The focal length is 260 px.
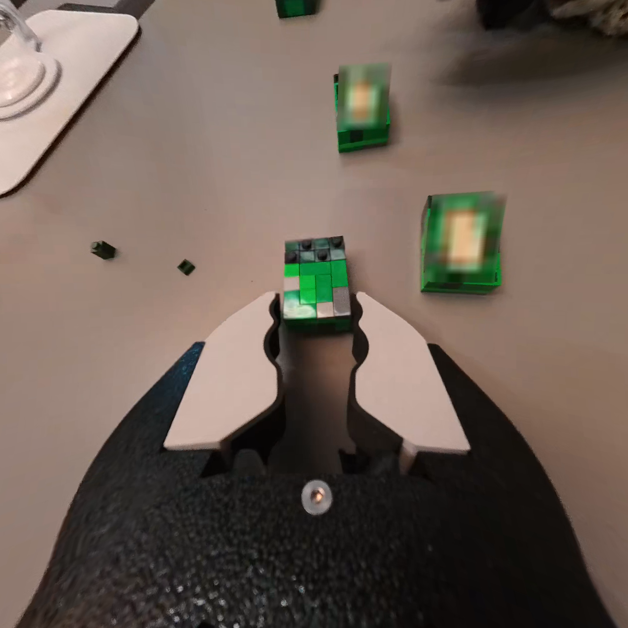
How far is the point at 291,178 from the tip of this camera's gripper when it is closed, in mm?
92

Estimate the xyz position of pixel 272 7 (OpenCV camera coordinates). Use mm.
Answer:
(-38, -278, 240)

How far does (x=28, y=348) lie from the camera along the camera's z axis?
171 millimetres

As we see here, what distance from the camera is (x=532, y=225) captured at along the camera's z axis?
0.472 ft

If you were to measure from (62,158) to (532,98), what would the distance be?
355 millimetres

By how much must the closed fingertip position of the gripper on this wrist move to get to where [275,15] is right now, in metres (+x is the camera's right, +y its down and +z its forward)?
(-0.035, -0.257, 0.091)

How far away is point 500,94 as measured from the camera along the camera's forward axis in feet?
0.57

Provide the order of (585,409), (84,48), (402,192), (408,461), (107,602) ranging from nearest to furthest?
(107,602) → (408,461) → (585,409) → (402,192) → (84,48)

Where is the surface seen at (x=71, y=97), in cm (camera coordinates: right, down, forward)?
(-21.9, -19.5, 23.8)

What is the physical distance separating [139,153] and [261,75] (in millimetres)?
117

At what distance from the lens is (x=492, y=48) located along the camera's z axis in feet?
0.61

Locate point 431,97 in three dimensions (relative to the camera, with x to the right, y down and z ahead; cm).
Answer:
(8.1, -14.8, 18.1)

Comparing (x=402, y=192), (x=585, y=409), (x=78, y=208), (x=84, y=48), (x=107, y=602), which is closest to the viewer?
(x=107, y=602)

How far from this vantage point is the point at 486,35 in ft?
0.62

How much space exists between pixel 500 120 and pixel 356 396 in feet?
0.67

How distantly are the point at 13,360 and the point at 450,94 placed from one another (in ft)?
1.11

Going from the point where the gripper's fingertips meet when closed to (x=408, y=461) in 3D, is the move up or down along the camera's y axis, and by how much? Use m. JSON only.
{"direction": "down", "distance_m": 0.045}

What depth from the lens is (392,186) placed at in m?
0.17

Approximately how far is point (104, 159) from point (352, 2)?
246mm

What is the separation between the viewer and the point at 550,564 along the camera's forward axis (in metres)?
0.04

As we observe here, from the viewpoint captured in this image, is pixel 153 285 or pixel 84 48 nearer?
pixel 153 285

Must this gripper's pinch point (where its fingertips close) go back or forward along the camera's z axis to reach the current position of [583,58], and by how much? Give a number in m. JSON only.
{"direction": "forward", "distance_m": 0.027}

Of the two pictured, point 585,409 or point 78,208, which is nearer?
point 585,409

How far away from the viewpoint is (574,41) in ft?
0.58

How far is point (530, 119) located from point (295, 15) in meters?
0.22

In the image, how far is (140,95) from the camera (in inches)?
9.11

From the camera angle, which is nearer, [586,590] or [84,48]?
[586,590]
